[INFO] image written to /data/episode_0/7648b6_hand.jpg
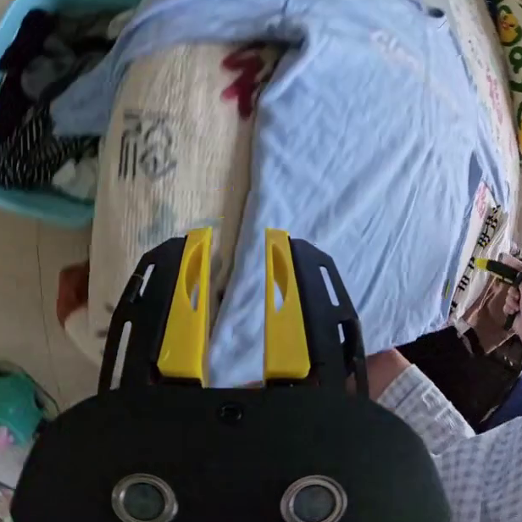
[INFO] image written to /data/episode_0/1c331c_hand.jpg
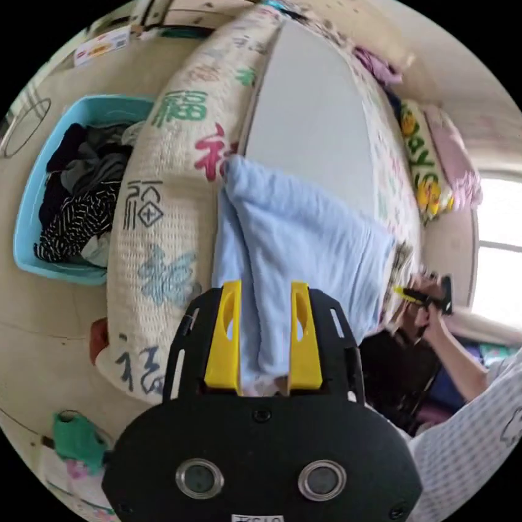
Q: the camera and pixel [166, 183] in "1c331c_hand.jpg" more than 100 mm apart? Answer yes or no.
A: Yes.
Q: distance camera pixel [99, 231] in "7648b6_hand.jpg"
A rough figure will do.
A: Its depth is about 235 mm.
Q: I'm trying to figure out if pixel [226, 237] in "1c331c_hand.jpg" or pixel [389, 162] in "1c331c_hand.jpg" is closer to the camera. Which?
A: It looks like pixel [226, 237] in "1c331c_hand.jpg" is nearer.
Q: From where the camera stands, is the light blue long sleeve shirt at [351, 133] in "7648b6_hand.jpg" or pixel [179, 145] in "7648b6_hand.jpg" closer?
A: Pixel [179, 145] in "7648b6_hand.jpg", it seems.
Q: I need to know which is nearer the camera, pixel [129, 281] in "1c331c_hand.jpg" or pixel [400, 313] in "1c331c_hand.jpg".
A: Pixel [129, 281] in "1c331c_hand.jpg", it seems.
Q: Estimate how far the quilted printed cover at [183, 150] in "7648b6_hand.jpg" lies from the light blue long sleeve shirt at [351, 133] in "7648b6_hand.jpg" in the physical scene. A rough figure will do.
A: Roughly 216 mm.
